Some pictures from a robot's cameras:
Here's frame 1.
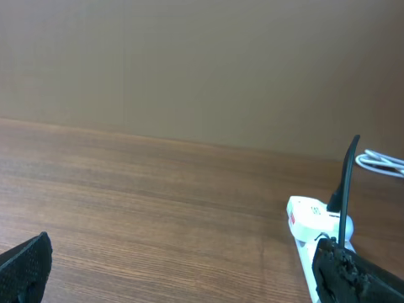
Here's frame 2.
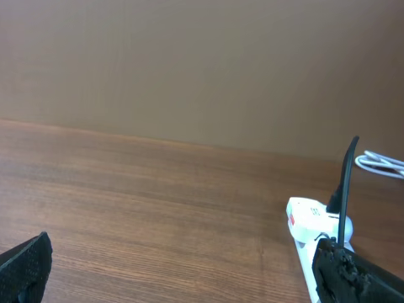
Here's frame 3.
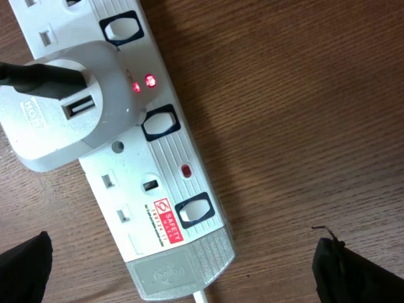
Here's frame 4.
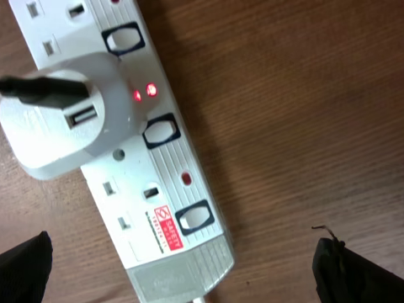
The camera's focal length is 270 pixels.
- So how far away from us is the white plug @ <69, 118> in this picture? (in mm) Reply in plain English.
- Depth: 119 mm.
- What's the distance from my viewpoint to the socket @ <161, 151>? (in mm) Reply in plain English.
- Depth: 155 mm.
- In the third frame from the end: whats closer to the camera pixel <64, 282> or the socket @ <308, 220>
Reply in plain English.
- pixel <64, 282>
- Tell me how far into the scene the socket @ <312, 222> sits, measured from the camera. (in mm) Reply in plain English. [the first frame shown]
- Roughly 333 mm from the viewpoint.
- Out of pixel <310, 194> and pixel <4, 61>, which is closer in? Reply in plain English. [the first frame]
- Pixel <310, 194> is in front.
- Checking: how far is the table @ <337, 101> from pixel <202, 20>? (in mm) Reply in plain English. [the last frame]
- I'd say 95 mm.
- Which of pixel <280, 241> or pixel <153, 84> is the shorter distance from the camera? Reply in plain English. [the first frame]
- It looks like pixel <280, 241> is nearer.
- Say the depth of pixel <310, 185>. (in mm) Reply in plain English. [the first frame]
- Maybe 518 mm.
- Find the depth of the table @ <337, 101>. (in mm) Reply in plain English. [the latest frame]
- I'd estimate 168 mm.
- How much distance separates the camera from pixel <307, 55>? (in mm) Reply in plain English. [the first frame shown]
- Roughly 544 mm.
